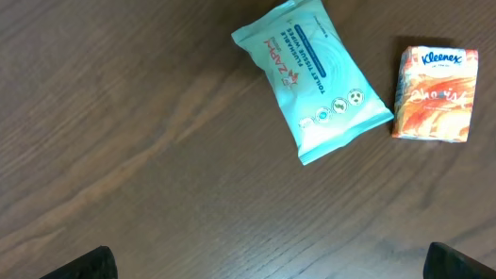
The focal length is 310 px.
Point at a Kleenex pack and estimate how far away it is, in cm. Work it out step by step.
Pixel: (437, 94)
Opposite edges: (432, 140), (439, 47)
Size in pixels = √((439 − 432)² + (140 − 47)²) = 93 px
Real size ≈ 7.3 cm
Distance from the camera = focal length × real size / size in pixels = 310 × 7.3 / 93 = 24.3 cm
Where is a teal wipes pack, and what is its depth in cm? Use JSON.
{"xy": [310, 76], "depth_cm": 25.0}
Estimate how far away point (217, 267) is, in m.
0.283
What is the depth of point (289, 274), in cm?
27.7
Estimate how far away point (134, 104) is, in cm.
29.5
